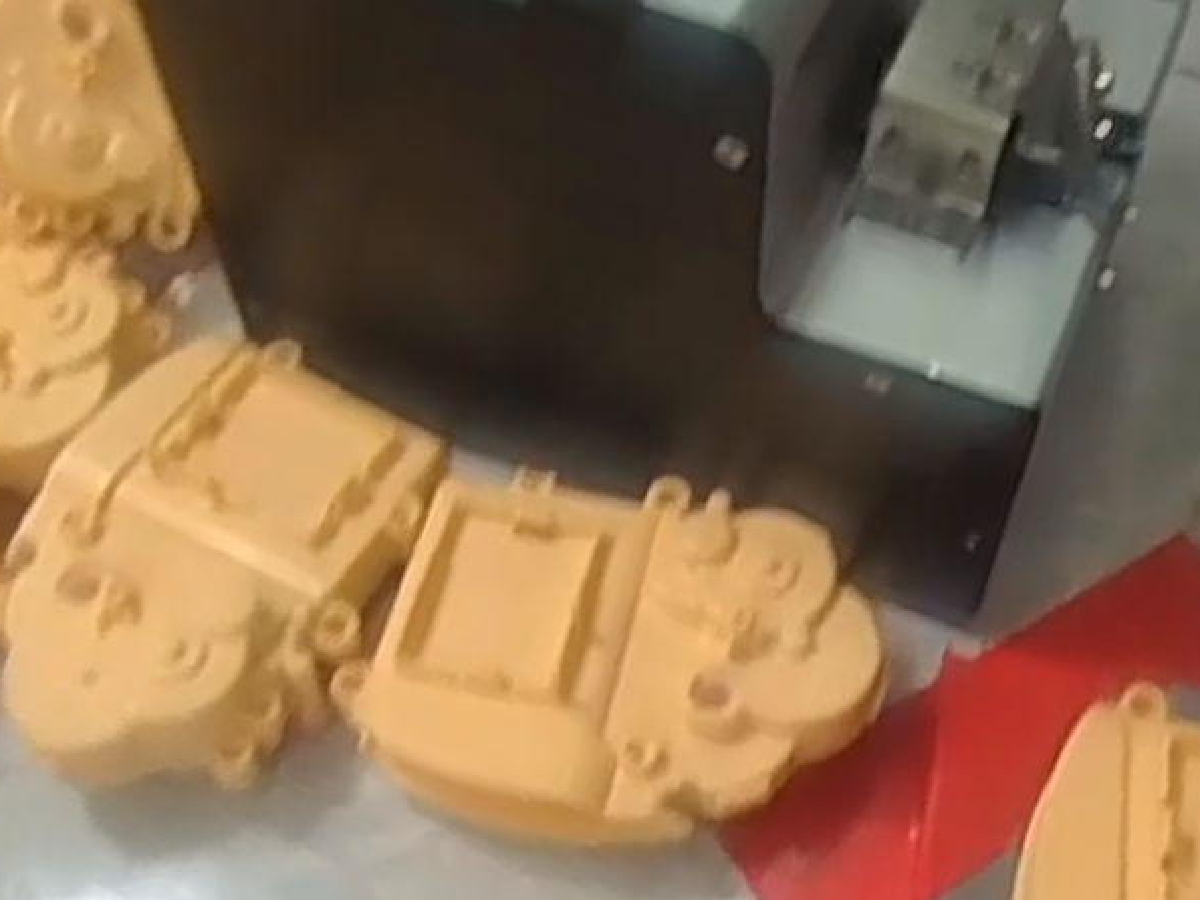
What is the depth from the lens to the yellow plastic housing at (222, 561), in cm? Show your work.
Opposite edges: (294, 353), (74, 778)
Actual span across the line of sight ≈ 10.2 cm
Apparent span = √((294 − 74)² + (778 − 353)²) = 479 px
Focal length ≈ 1590 px
Depth = focal length × actual span / apparent span = 1590 × 10.2 / 479 = 33.9 cm
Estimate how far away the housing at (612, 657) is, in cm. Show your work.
Opposite edges: (340, 675), (885, 671)
Actual span across the line of sight ≈ 11.1 cm
Apparent span = √((885 − 340)² + (675 − 671)²) = 545 px
Depth = focal length × actual span / apparent span = 1590 × 11.1 / 545 = 32.4 cm
